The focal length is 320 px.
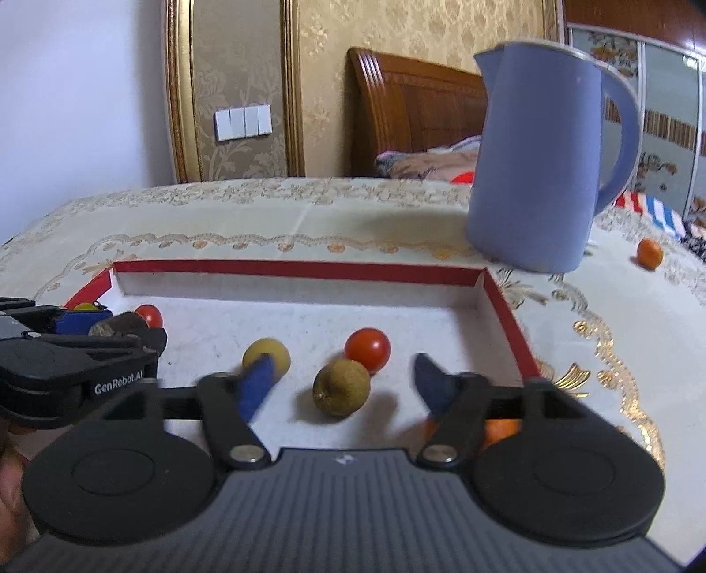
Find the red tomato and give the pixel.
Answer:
(366,351)

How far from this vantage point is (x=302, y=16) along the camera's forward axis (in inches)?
32.66

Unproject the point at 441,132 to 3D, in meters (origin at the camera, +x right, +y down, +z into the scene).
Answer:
(0.421, -0.629, 1.272)

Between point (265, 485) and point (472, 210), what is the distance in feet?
1.159

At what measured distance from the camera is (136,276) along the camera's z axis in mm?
245

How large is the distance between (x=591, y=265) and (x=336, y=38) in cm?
109.6

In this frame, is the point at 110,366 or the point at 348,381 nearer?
the point at 110,366

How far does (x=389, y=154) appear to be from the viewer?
1.067 m

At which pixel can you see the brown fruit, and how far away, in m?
(342, 387), 0.147 m

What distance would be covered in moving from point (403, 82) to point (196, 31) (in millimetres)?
788

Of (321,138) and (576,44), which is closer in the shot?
(321,138)

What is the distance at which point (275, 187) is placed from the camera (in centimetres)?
52.4

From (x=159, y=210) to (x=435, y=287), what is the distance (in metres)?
0.456

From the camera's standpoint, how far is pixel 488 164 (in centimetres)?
30.3

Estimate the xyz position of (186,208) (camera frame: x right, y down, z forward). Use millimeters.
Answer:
(-244, -109, 464)

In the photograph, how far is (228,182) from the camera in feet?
1.875

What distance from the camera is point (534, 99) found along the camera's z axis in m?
0.234

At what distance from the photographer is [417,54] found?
1166mm

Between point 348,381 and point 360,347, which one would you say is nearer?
point 348,381
